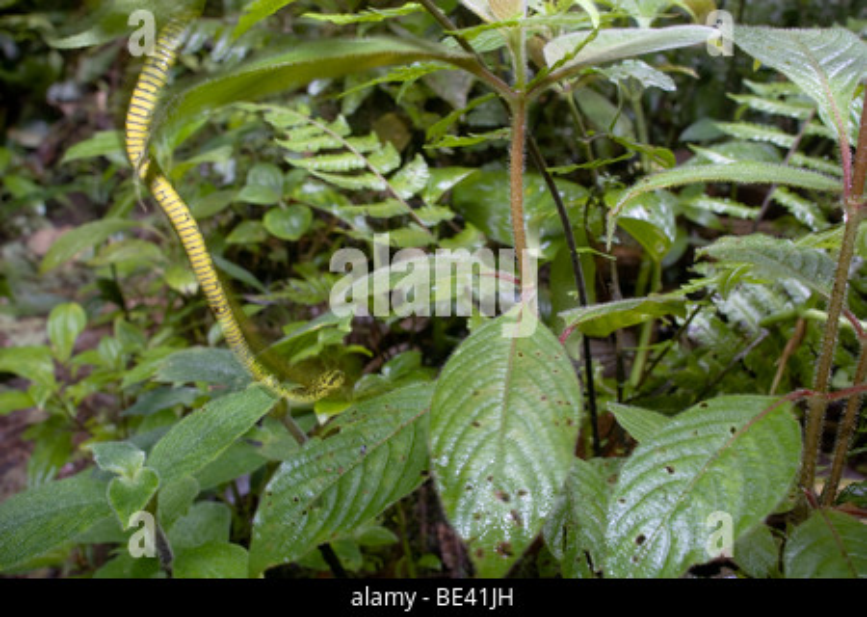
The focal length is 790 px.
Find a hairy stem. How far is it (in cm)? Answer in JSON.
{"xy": [519, 180], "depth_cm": 47.0}
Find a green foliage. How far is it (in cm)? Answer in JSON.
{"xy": [503, 438], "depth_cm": 39.4}
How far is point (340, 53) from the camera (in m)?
0.352
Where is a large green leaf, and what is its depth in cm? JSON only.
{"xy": [297, 72], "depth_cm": 35.1}
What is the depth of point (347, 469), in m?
0.477
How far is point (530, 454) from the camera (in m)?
0.390
